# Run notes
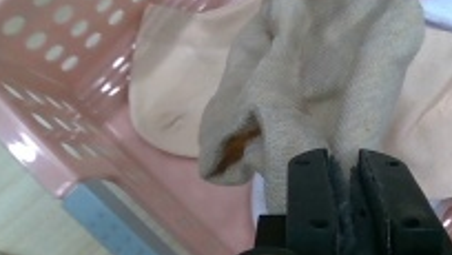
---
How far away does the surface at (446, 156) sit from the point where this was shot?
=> 214 mm.
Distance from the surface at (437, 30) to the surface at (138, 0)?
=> 142 mm.
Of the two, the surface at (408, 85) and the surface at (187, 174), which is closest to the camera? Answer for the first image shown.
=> The surface at (408, 85).
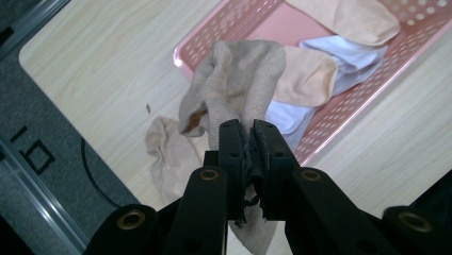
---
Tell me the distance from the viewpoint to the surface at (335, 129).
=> 273 mm.
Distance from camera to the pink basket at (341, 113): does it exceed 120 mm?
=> Yes.
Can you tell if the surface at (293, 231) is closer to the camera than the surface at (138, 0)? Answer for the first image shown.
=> Yes.
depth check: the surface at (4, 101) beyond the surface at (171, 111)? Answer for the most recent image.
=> Yes.
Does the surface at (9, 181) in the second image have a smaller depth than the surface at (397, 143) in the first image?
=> No.
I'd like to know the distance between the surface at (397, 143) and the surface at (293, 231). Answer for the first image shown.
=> 153 mm.
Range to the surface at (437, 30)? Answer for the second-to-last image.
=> 217 mm.
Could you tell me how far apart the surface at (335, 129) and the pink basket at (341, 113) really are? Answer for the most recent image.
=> 35 mm.
